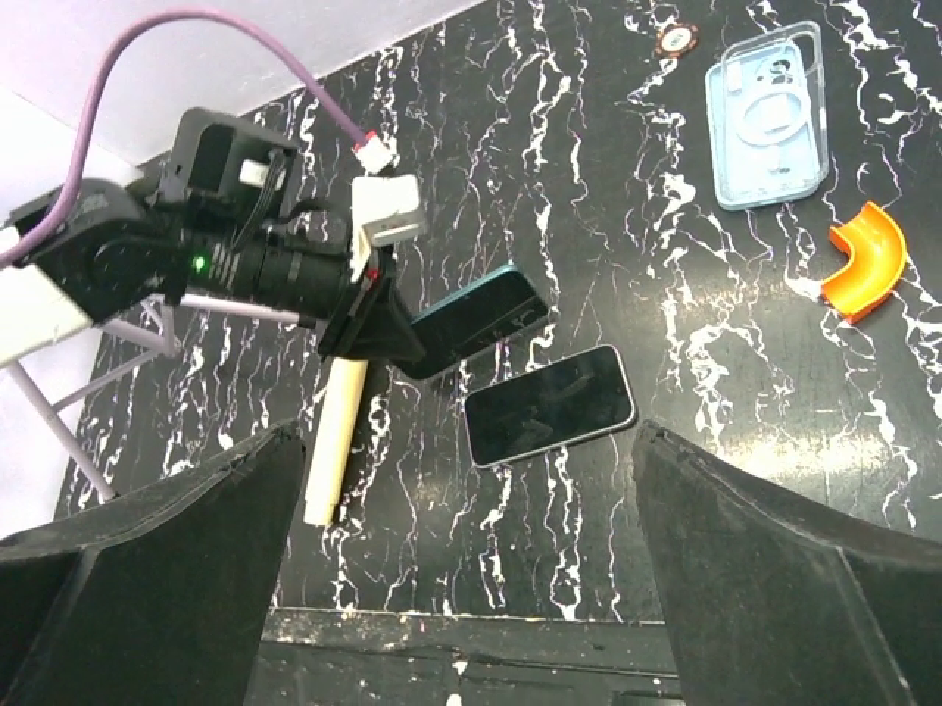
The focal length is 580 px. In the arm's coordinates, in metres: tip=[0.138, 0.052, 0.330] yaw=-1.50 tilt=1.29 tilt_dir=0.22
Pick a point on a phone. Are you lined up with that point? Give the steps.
Phone: at (574, 400)
Spot straight below the gripper: (679, 536)
Gap right in the image ≈ -0.067 m
Gap up in the image ≈ 0.110 m
Image right, in the arm's axes = (cos(yaw), sin(yaw)) = (cos(-1.50), sin(-1.50)) = (0.071, -0.997)
Image up, in the arm's axes = (-sin(yaw), cos(yaw)) = (0.997, 0.071)
Move = gap right * image right + gap up * image up = -0.067 * (0.071, -0.997) + 0.110 * (0.997, 0.071) = (0.105, 0.075) m
Target = tip + move = (0.138, 0.052) + (0.105, 0.075) = (0.243, 0.127) m
Distance to move = sqrt(0.105^2 + 0.075^2) = 0.129 m
Lined up (within 0.02 m)? 0.129 >= 0.02, so no
